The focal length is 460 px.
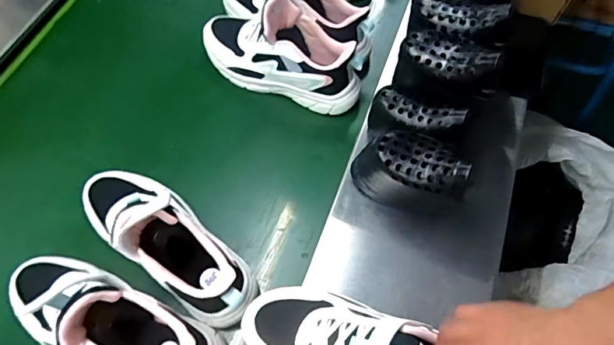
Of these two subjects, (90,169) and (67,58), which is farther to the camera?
(67,58)

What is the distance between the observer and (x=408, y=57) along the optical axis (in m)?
0.62

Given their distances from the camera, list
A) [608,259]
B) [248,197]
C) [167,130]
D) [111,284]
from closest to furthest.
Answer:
[111,284] → [248,197] → [167,130] → [608,259]

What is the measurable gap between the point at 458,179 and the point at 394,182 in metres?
0.08

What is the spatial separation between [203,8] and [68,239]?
0.46m

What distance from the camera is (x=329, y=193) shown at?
664 mm

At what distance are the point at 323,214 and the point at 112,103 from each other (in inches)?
16.16

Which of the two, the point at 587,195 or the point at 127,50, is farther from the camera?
the point at 587,195

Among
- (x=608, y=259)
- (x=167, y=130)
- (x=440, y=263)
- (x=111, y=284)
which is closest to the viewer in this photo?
(x=111, y=284)

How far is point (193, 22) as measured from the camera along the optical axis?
854 millimetres

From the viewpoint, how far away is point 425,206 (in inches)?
24.53

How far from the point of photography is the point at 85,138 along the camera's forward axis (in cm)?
74.2

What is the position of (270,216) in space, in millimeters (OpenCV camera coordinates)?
(-50, 62, 663)

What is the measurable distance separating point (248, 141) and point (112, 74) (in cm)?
28.8

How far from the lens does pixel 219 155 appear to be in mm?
725

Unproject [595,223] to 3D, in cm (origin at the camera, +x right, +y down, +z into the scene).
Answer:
(63.6, 11.3, 96.9)

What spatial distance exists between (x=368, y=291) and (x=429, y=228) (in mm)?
121

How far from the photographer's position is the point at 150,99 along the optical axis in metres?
0.81

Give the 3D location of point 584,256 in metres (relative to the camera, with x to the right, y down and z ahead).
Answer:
(0.611, 0.186, 0.971)

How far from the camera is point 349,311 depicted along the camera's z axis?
0.51 m

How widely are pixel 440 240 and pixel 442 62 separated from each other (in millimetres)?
237

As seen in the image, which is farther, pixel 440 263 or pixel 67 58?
pixel 67 58

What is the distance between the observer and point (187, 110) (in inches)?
30.89
